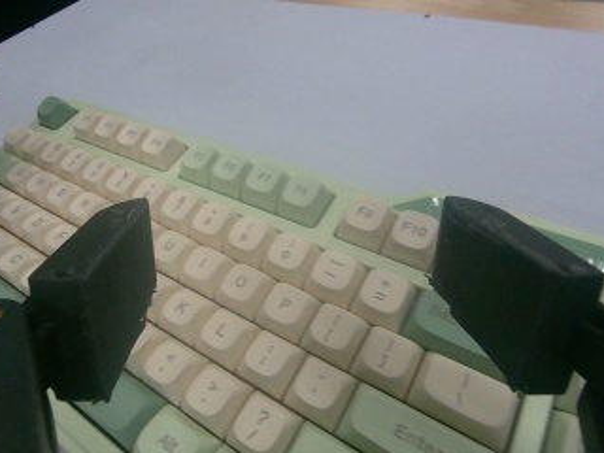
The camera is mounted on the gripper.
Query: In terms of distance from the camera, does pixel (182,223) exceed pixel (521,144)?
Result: no
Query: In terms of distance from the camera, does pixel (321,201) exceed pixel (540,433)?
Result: yes
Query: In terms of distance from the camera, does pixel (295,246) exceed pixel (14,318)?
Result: yes
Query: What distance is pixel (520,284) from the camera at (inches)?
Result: Pixel (520,284) is at a depth of 3.0 inches.
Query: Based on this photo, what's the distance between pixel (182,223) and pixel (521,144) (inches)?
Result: A straight line from pixel (182,223) to pixel (521,144) would be 7.2 inches long.
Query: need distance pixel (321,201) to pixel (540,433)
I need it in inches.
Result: A string stretched from pixel (321,201) to pixel (540,433) would measure 4.0 inches.
